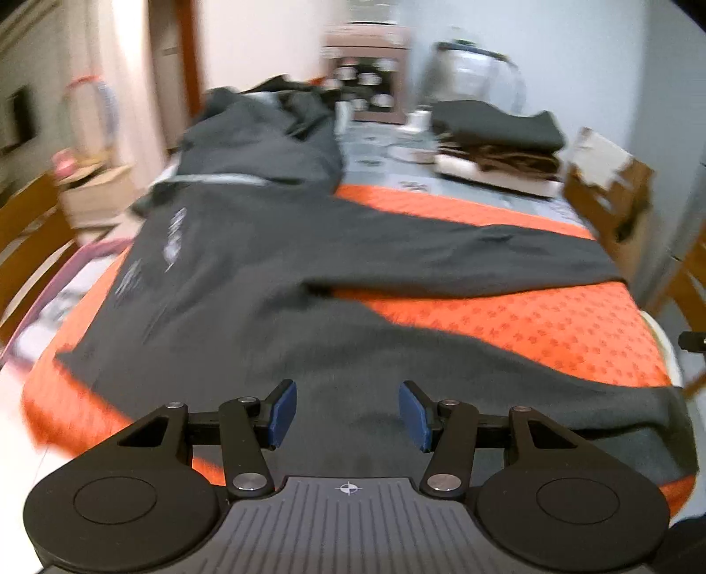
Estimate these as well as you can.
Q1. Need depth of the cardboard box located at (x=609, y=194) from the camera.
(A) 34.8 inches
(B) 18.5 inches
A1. A

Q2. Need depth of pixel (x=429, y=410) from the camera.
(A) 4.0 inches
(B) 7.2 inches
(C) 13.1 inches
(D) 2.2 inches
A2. A

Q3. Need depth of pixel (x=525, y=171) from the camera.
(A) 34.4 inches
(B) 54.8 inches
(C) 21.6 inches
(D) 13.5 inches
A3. C

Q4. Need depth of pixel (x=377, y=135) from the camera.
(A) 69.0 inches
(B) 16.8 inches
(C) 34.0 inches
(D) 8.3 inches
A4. C

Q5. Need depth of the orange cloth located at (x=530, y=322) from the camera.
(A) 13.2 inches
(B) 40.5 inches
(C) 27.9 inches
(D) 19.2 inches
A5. A

